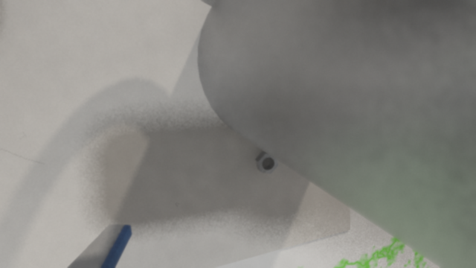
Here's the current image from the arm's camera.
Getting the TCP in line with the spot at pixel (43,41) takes 9.0 cm to the left and 6.1 cm up.
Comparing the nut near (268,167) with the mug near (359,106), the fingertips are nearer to the nut.
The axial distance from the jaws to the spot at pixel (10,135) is 2.2 cm.
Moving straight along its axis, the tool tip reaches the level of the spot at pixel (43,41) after 3.6 cm.
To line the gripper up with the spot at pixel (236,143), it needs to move 1.6 cm to the left.
